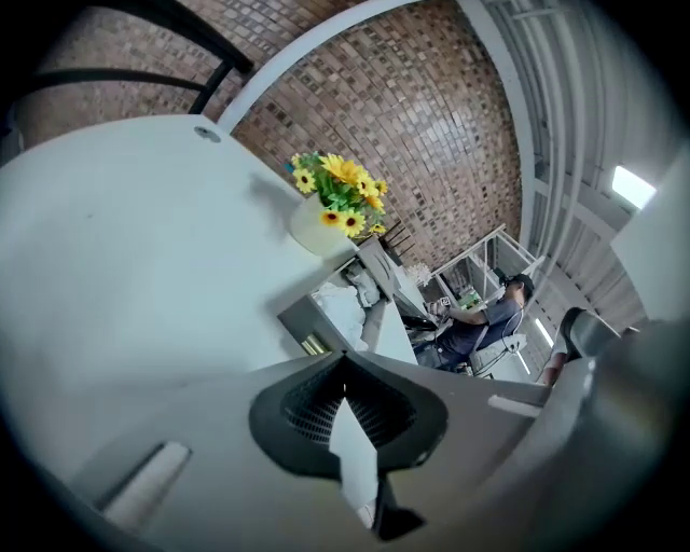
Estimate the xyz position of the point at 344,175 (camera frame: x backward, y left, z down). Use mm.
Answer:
(-225, 0, -150)

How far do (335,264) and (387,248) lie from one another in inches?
34.72

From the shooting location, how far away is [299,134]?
0.75m

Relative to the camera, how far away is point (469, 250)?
155.6cm

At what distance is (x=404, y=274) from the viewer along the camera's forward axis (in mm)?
1326

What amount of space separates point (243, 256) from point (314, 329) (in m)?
0.12

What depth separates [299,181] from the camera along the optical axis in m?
0.22

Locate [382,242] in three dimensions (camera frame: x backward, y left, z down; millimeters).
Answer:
(-1203, -285, -244)

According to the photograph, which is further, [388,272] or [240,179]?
[388,272]

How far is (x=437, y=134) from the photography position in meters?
0.80

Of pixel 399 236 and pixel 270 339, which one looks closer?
pixel 270 339

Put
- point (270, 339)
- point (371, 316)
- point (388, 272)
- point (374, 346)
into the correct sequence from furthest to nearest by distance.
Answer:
point (388, 272), point (371, 316), point (374, 346), point (270, 339)

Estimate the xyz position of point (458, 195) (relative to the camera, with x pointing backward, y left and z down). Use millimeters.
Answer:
(-1143, -970, -669)

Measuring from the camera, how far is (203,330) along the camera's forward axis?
0.332 ft

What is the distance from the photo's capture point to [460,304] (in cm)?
150.3

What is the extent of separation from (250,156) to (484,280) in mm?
1958

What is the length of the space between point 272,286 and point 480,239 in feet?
7.03

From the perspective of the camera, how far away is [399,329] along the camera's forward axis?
44.9 centimetres

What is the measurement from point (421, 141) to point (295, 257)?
1187 millimetres

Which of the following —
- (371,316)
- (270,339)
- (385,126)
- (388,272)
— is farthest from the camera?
(385,126)

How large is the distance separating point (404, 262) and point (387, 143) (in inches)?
43.04

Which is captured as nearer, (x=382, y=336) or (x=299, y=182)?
(x=299, y=182)

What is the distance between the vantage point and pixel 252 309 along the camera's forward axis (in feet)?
0.49
